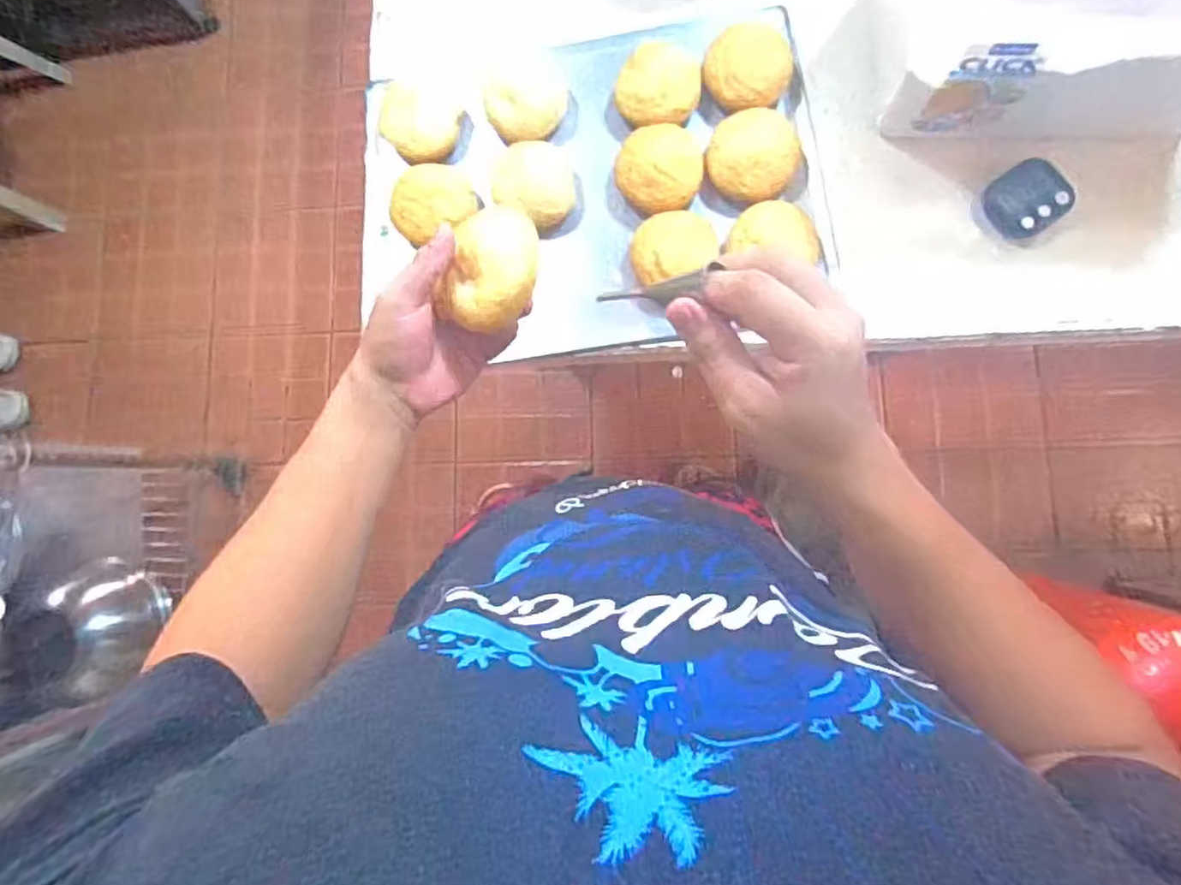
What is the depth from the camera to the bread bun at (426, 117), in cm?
69.7
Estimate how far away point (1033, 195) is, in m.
0.629
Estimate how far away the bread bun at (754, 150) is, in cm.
66.1
